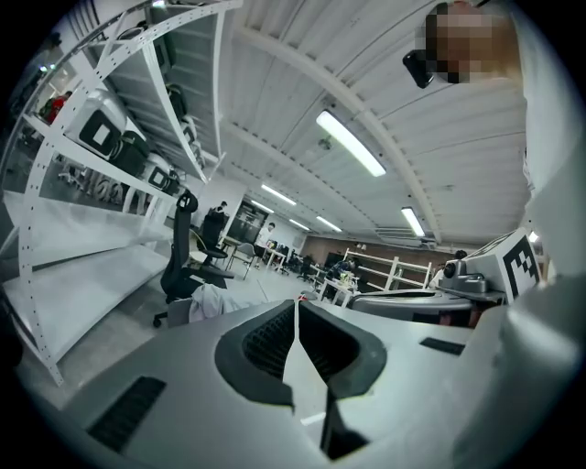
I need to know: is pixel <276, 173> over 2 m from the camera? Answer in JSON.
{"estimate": true}
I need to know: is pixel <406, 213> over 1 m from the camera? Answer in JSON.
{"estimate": true}
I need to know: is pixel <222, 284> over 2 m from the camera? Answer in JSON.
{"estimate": false}
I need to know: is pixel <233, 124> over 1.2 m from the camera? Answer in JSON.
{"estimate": true}
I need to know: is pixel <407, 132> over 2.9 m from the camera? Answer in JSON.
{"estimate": false}
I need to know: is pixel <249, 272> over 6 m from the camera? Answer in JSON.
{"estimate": false}
